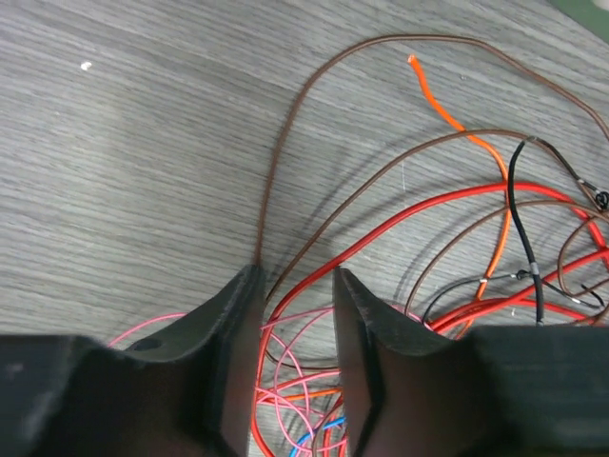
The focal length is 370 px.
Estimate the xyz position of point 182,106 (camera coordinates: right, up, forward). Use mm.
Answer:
(-43, 43, 129)

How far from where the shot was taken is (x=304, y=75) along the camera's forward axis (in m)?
0.131

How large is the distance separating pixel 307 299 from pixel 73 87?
11.5 cm

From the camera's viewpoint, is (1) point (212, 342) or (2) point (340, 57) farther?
(2) point (340, 57)

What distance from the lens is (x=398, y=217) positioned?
14.9 cm

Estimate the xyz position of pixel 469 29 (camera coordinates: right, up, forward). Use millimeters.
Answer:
(60, 73, 135)

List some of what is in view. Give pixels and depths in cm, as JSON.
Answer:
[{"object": "table", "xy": [114, 142], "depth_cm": 12.9}]

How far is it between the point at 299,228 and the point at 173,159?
53 mm

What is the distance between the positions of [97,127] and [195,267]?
6.1 centimetres

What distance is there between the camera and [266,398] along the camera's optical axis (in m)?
0.169

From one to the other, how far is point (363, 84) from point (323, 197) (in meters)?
0.044

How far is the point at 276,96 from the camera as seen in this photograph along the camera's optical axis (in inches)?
5.21

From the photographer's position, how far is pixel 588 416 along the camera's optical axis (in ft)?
0.100

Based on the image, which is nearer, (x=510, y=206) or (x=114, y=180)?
(x=114, y=180)

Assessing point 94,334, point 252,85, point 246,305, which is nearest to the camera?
point 246,305

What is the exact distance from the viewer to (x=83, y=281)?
143mm

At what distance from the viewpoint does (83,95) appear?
0.123 m

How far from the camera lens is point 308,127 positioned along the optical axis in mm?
137
